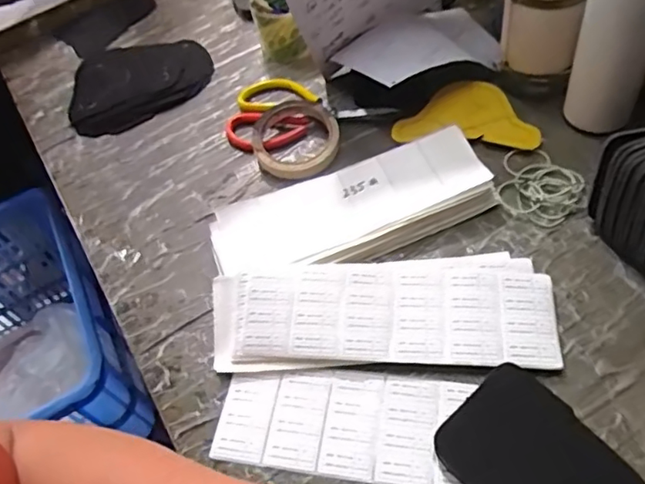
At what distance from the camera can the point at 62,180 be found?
657 mm

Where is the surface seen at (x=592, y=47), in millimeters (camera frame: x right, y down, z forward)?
(251, -181, 529)

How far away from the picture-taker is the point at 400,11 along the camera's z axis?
65.8cm

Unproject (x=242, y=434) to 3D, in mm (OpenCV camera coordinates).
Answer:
(-63, 150, 446)

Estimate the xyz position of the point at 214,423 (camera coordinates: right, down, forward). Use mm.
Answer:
(-86, 145, 455)

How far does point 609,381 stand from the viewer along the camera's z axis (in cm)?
42.9

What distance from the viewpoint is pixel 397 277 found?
0.492 m

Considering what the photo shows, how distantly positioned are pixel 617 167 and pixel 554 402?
190 millimetres

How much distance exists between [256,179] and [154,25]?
362 millimetres

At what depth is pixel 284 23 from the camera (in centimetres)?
69.1

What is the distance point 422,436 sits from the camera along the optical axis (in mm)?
426

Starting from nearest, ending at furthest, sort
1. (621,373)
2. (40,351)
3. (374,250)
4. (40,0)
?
(621,373) < (374,250) < (40,0) < (40,351)

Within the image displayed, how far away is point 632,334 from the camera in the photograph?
44.7cm

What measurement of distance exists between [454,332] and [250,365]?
0.556 feet

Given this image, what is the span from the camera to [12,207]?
909mm

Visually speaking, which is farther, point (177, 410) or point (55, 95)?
point (55, 95)

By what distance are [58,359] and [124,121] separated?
0.533m

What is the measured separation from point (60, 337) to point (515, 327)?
2.776 feet

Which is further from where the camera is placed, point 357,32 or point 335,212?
point 357,32

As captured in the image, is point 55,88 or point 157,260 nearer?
point 157,260

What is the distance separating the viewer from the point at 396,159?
56.2cm

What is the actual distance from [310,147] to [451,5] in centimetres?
27.5

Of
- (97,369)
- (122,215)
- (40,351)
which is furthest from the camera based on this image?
(40,351)
